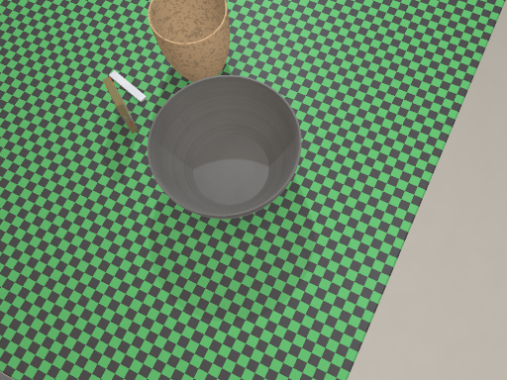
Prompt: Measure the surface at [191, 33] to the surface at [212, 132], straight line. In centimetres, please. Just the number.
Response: 15.2

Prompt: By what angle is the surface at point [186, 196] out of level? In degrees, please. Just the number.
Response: 59

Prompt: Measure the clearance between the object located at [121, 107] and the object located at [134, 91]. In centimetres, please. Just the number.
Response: 1.7

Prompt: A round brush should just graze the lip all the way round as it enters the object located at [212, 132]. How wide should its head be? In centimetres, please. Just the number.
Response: 17.6

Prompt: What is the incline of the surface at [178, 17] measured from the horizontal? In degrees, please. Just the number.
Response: 83

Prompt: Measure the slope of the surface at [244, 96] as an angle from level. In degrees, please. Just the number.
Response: 68

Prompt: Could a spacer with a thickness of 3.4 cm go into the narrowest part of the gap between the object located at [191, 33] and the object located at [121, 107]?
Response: yes

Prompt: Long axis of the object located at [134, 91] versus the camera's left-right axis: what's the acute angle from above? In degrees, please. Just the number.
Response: 42

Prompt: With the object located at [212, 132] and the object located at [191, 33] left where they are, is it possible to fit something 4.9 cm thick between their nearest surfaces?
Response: no

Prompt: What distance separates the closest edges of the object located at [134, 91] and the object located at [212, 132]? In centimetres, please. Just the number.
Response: 9.2

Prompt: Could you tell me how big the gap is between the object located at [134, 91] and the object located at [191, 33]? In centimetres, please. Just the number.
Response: 5.5

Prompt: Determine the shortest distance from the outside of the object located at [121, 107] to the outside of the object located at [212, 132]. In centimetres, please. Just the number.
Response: 5.1

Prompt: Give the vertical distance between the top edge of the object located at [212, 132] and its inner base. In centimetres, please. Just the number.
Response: 8.1

